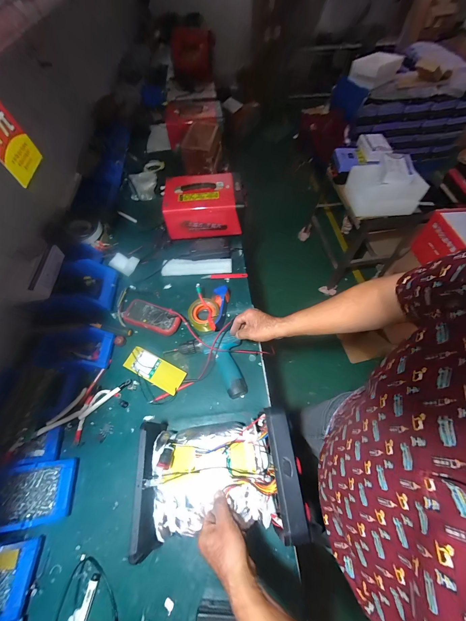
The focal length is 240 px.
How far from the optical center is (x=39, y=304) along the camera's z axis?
2.352 feet

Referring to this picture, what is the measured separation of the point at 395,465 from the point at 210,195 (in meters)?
0.90

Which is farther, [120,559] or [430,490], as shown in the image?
[120,559]

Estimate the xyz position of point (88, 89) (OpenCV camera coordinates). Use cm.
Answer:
(-72.9, -111.5, 121.1)

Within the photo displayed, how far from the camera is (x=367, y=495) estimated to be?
10.04 inches

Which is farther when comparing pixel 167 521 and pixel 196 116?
pixel 196 116

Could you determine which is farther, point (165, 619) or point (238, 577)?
point (165, 619)

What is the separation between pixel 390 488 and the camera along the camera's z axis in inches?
8.78

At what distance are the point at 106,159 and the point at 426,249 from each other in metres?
1.78

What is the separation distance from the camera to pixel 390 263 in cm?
160.5

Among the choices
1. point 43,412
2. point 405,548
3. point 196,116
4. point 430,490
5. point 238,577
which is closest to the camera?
point 430,490

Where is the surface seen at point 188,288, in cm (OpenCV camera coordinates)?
(-16.2, -8.2, 88.3)

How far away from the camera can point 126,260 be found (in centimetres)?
88.2

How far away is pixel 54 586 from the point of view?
0.49 meters

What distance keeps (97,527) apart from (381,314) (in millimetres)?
753

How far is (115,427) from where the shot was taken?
0.65 meters

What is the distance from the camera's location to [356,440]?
290 mm

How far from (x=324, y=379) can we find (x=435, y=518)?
1375mm

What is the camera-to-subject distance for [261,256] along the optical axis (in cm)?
233.2

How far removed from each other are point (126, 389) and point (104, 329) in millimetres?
204

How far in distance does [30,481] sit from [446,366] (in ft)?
2.77

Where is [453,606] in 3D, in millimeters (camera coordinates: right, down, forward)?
(140, 189, 153)

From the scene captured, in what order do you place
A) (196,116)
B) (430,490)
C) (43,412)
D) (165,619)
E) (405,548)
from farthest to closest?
(196,116)
(43,412)
(165,619)
(405,548)
(430,490)
